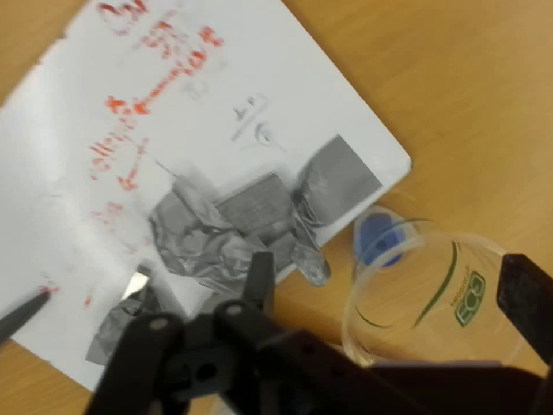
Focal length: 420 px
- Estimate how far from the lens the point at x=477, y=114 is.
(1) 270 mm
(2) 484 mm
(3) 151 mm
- (1)
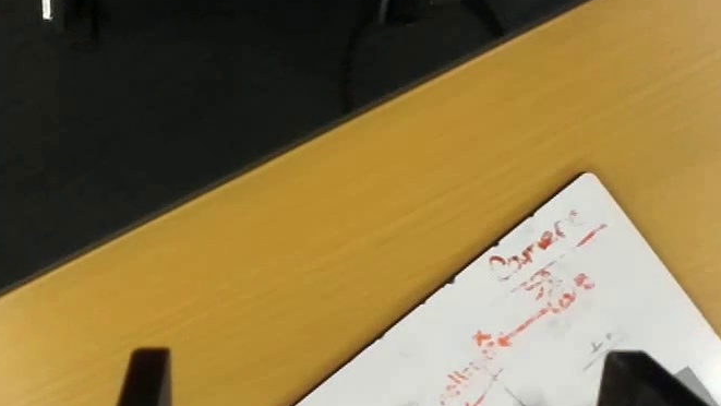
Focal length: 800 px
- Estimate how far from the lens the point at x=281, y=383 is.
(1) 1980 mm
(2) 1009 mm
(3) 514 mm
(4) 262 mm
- (3)
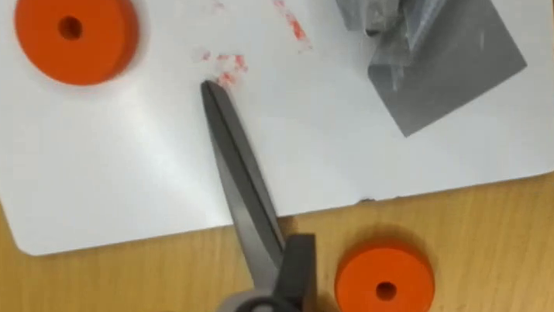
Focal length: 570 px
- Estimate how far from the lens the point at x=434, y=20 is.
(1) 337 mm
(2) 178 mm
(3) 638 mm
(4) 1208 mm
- (2)
